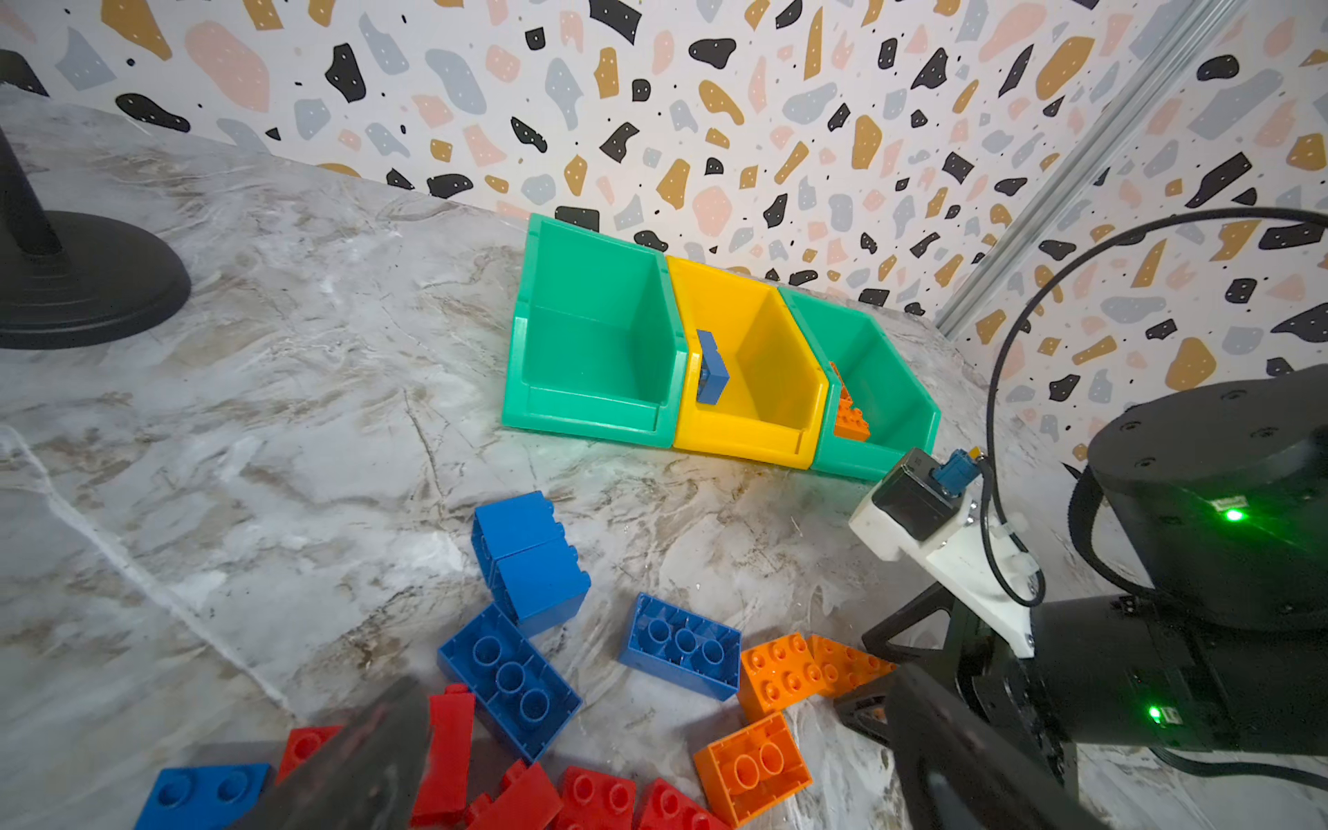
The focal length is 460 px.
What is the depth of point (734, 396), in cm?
44.9
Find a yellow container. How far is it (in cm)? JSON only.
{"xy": [763, 393], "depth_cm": 43.8}
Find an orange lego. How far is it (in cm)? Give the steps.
Location: (749, 768)
Endpoints: (706, 794), (798, 748)
Span in the image = sqrt((798 - 706)^2 + (794 - 748)^2) = 103 px
Physical span ≈ 5.2 cm
Depth = focal length * physical span / span in the image = 460 * 5.2 / 103 = 23.2 cm
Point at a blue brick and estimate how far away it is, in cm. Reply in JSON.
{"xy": [200, 797], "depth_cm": 15.5}
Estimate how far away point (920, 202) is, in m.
0.684
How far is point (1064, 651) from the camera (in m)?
0.198
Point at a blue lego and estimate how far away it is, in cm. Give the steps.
Location: (680, 647)
Endpoints: (629, 627), (738, 668)
Span in the image = sqrt((738 - 629)^2 + (668 - 627)^2) = 116 px
Physical span ≈ 6.3 cm
Depth = focal length * physical span / span in the image = 460 * 6.3 / 116 = 25.0 cm
